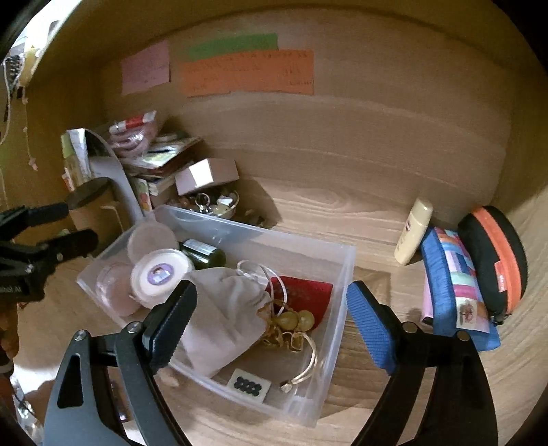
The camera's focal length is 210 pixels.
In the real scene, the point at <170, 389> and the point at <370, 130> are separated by 38 centimetres, point to point.
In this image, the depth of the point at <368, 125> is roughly 23 centimetres.
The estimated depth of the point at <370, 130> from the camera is 23 centimetres.
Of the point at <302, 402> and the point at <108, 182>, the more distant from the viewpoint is the point at <108, 182>.
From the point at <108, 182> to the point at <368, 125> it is 39 centimetres.
